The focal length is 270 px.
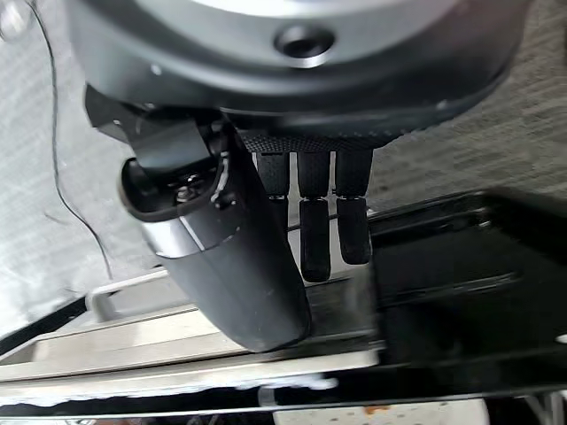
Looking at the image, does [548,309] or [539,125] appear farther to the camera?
[539,125]

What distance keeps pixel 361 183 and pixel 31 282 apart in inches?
53.10

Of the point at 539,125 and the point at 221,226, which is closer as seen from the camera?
the point at 221,226

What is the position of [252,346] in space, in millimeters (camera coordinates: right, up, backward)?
(-10, -42, -90)

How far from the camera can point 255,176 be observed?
6.7 cm

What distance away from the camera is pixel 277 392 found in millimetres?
113

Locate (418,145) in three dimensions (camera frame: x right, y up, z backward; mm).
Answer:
(291, 165, -574)

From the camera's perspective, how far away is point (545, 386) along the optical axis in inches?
3.58

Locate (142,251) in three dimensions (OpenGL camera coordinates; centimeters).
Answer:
(-44.5, -9.4, -84.0)

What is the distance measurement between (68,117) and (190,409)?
3.186ft

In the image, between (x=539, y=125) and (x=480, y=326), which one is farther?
(x=539, y=125)

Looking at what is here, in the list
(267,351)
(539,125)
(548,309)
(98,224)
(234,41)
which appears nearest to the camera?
(234,41)

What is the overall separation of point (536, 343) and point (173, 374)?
0.162 meters

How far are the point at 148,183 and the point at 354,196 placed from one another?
99 millimetres

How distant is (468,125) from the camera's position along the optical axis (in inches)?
21.46

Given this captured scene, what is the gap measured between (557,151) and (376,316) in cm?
66.5

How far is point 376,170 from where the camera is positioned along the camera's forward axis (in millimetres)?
605

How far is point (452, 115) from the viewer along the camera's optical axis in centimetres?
5.9

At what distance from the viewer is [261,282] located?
7.2 cm

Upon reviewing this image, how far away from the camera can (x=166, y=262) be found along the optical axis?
0.205 feet

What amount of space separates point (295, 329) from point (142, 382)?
0.098m

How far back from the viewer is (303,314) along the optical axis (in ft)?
0.294

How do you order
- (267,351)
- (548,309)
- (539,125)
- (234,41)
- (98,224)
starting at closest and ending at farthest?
(234,41)
(267,351)
(548,309)
(539,125)
(98,224)
